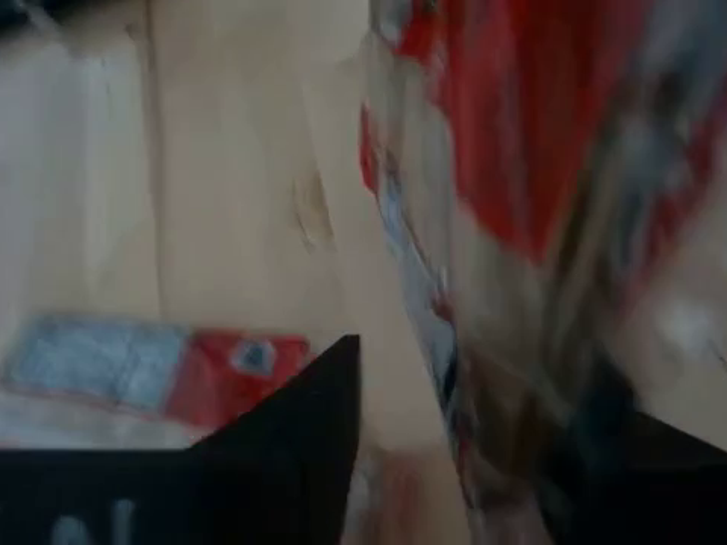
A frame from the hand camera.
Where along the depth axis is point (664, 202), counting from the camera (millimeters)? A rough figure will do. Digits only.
176
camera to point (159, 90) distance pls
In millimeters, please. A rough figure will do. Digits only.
296
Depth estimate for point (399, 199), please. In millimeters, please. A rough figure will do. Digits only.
211
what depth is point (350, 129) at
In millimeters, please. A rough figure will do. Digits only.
237
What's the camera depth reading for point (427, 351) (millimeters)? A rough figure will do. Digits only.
188
